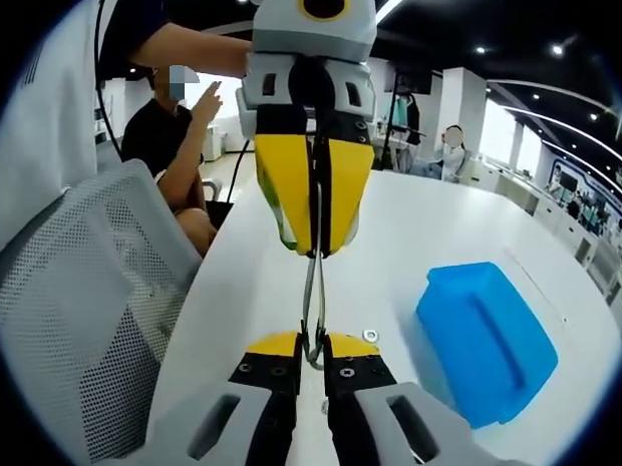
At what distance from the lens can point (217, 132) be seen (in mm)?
3598

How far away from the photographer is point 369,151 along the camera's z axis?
0.281ft

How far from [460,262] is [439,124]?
15.318 feet

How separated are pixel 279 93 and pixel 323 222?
0.230ft

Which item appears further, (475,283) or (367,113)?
(475,283)

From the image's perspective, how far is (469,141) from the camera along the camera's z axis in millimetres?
3059

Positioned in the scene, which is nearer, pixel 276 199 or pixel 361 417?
pixel 361 417

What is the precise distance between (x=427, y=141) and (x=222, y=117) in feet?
14.117

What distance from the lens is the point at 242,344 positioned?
0.162m

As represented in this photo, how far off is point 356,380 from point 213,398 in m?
0.051

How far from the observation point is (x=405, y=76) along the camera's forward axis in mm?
1354

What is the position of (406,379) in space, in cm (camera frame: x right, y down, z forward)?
(8.2, 12.6, 13.7)

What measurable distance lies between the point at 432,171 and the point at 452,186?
1557 mm

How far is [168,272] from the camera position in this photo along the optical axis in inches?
8.34

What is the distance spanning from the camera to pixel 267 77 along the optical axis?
0.308ft

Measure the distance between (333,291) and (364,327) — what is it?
5.5 centimetres

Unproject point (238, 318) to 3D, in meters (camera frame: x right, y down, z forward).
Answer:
(-0.071, 0.082, 0.186)

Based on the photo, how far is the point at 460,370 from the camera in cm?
11.6

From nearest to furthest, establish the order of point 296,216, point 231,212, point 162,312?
point 296,216
point 162,312
point 231,212

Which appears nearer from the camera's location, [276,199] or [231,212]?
[276,199]

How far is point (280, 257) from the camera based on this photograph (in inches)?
10.70

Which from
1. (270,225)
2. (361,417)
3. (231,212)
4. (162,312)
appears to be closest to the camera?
(361,417)

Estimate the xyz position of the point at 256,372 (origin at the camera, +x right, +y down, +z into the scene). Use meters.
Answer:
(-0.021, 0.052, 0.065)
